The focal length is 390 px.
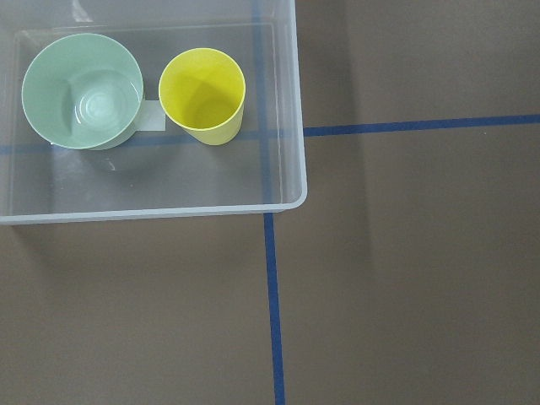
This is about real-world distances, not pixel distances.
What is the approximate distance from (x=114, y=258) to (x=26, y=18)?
0.282 meters

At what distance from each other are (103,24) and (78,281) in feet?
0.935

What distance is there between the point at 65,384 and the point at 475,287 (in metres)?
0.430

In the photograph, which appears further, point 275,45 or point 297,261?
point 275,45

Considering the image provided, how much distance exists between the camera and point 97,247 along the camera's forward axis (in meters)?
0.410

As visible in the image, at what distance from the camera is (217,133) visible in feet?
1.195

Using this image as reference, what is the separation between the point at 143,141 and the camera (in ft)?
1.396

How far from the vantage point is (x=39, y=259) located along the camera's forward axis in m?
0.408

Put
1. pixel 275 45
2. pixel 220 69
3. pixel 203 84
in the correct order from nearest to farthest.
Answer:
pixel 220 69, pixel 203 84, pixel 275 45

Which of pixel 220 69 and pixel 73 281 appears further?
pixel 73 281

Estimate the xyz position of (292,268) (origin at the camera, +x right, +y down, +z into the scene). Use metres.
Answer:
(0.023, 0.067, 0.409)

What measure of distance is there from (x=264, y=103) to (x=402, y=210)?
18.9cm

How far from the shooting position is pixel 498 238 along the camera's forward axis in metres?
0.415

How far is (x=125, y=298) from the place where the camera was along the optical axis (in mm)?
403

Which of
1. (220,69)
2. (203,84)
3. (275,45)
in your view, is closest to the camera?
(220,69)

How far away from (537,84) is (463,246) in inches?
8.06

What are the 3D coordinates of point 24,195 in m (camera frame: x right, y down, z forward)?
(-0.261, -0.010, 0.416)

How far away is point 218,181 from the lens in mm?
420

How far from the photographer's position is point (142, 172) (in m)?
0.421

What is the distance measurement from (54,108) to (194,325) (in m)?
0.273

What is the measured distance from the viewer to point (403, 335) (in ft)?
1.317

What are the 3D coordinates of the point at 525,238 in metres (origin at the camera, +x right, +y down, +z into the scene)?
(0.271, 0.036, 0.416)

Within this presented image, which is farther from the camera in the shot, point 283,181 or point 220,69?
point 283,181
